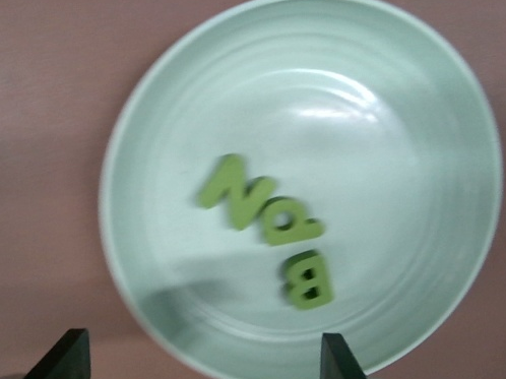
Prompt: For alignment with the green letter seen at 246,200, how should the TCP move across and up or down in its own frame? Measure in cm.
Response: 1.8 right; 6.0 up

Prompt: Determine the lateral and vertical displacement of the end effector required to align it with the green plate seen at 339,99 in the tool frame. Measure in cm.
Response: 6.6 right; 11.2 up

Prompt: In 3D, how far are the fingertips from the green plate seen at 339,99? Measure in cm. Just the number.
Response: 13.9

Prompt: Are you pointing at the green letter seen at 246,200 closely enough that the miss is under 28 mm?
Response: Nope.

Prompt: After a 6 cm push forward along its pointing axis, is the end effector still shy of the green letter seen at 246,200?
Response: Nope.

